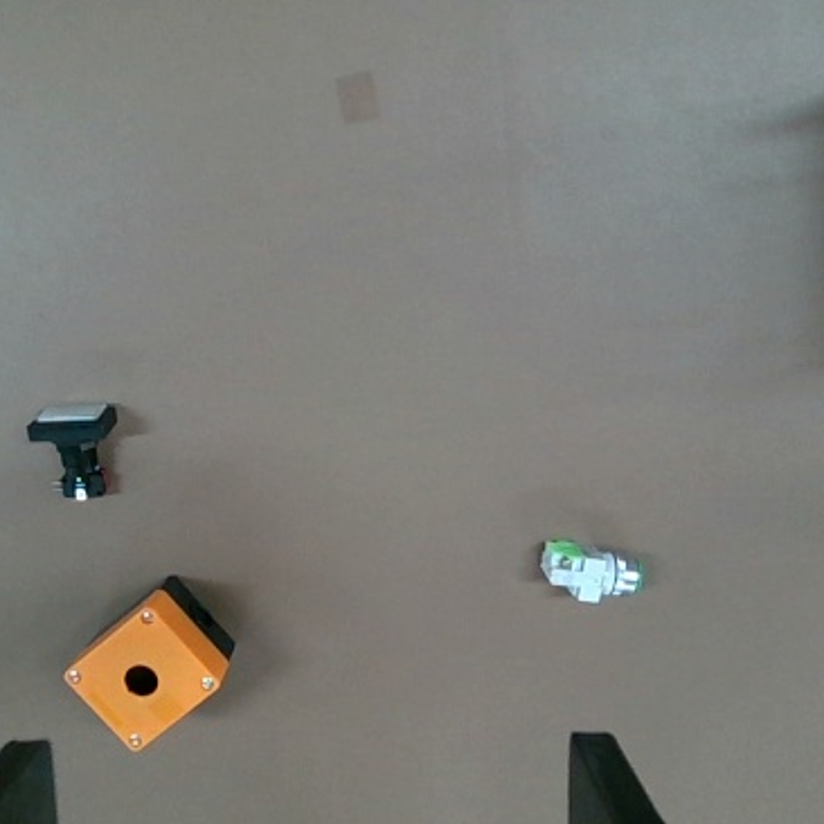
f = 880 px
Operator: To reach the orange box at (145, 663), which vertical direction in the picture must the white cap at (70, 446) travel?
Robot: Down.
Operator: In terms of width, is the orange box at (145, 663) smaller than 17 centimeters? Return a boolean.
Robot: True
